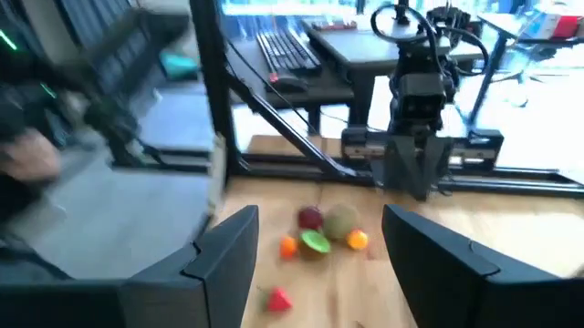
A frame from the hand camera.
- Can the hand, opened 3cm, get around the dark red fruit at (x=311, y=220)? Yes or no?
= No.
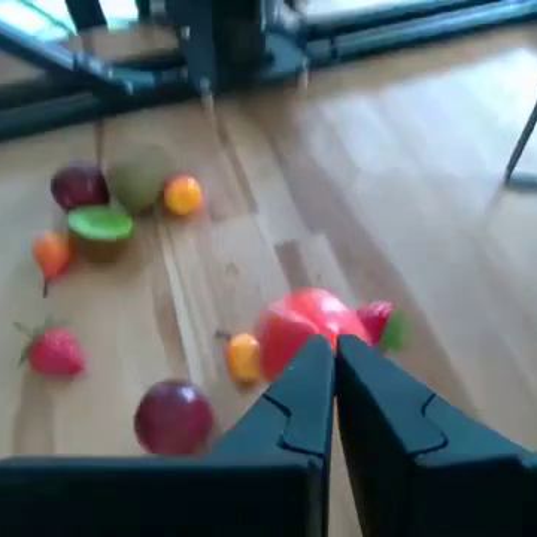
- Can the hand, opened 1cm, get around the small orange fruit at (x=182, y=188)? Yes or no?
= No.
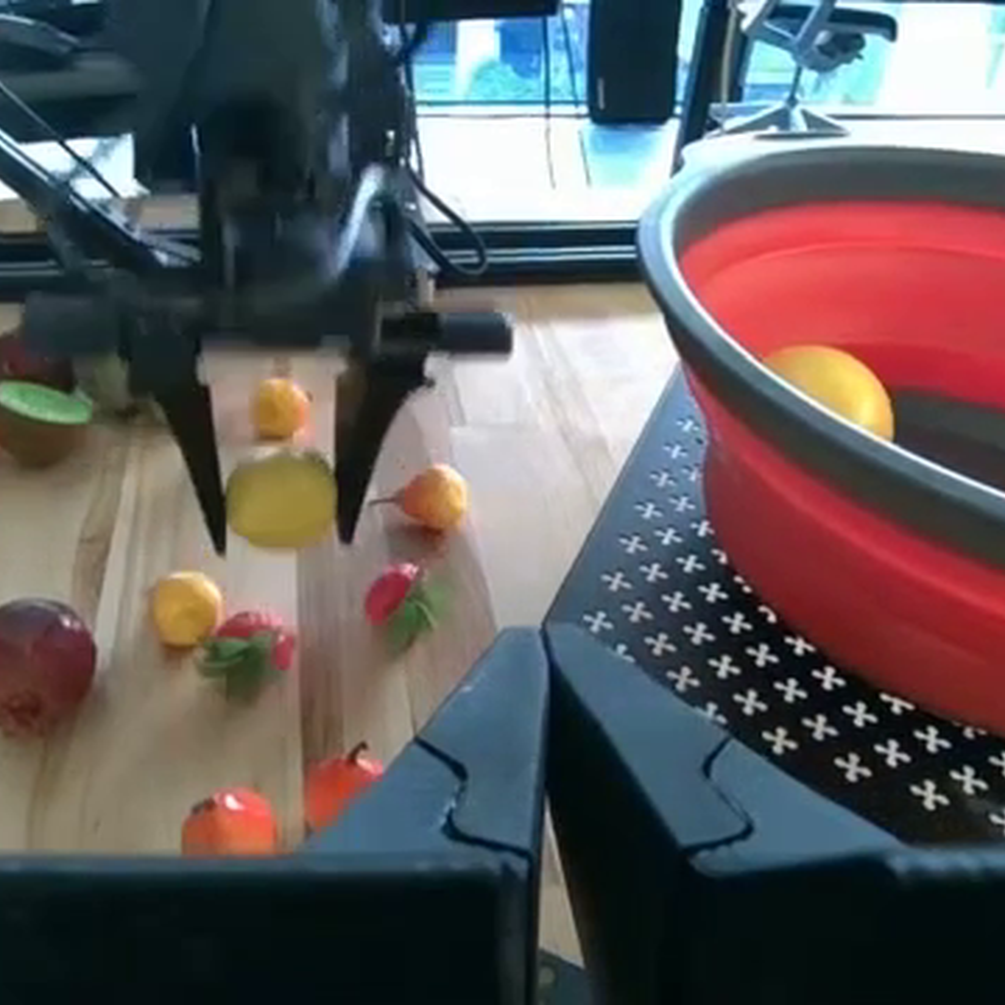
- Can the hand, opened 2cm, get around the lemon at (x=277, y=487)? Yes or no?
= No.
